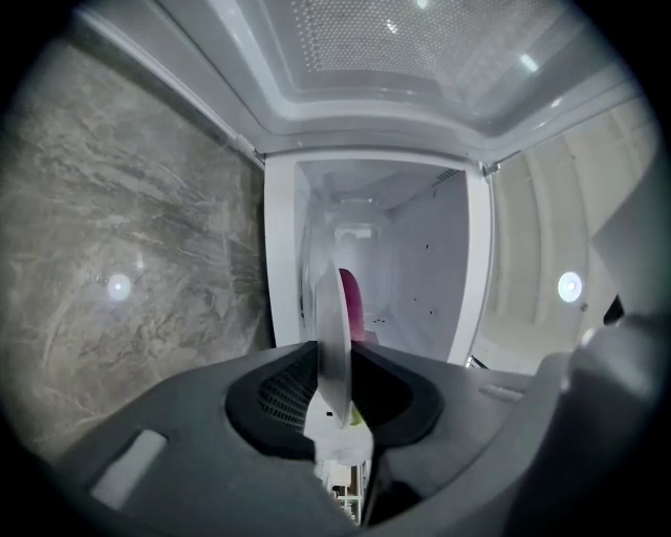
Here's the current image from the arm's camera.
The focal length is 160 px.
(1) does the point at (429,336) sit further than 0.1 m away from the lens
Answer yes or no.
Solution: yes
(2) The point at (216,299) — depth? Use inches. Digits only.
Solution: 3.9
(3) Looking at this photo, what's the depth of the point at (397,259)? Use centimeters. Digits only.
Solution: 37.2
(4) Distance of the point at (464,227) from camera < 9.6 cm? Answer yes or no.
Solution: no
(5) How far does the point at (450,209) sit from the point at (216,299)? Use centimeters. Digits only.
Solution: 24.9
